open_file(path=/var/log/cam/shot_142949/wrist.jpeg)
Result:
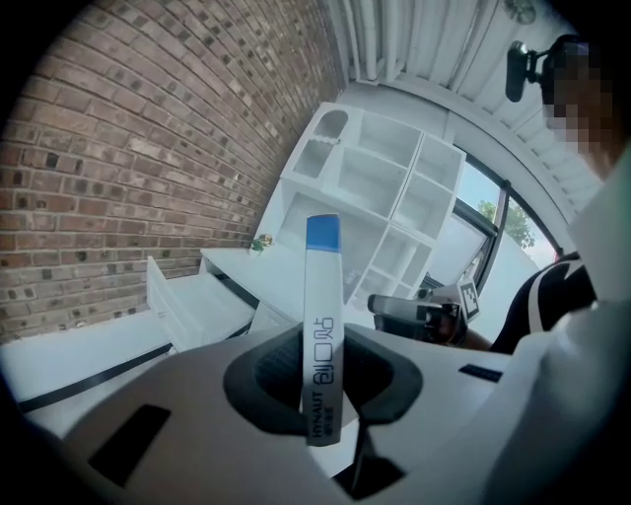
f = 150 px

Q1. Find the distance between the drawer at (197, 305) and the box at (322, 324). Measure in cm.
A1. Measured point to point, the drawer at (197, 305) and the box at (322, 324) are 66.2 cm apart.

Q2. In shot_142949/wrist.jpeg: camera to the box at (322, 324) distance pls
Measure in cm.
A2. The box at (322, 324) appears at a camera distance of 8.3 cm.

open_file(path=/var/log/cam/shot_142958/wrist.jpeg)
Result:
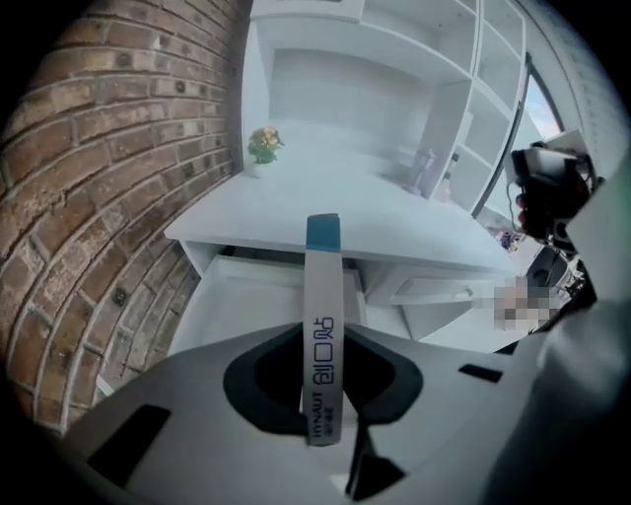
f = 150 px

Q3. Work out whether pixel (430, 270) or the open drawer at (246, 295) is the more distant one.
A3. Of pixel (430, 270) and the open drawer at (246, 295), the one with the larger depth is the open drawer at (246, 295).

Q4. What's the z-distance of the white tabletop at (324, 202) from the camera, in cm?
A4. In this image, the depth of the white tabletop at (324, 202) is roughly 30.8 cm.

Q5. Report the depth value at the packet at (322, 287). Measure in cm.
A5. The estimated depth of the packet at (322, 287) from the camera is 8.4 cm.

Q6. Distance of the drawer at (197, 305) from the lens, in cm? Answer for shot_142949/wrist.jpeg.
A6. Relative to the camera, the drawer at (197, 305) sits at a depth of 48.8 cm.

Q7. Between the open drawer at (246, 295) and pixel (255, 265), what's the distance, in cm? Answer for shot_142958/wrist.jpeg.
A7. The Euclidean distance from the open drawer at (246, 295) to pixel (255, 265) measures 8.2 cm.

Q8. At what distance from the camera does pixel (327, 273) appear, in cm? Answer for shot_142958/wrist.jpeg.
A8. The range from the camera to pixel (327, 273) is 8.7 cm.

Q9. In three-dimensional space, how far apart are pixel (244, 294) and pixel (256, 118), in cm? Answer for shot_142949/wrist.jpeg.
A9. Pixel (244, 294) and pixel (256, 118) are 94.1 cm apart.

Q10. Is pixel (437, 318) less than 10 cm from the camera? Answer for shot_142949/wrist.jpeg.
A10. No.

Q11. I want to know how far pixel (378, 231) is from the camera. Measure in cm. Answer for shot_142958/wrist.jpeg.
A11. Measured from the camera, pixel (378, 231) is 25.8 cm away.

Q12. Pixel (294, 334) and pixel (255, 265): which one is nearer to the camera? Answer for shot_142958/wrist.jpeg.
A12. Measured from the camera, the closer of pixel (294, 334) and pixel (255, 265) is pixel (294, 334).

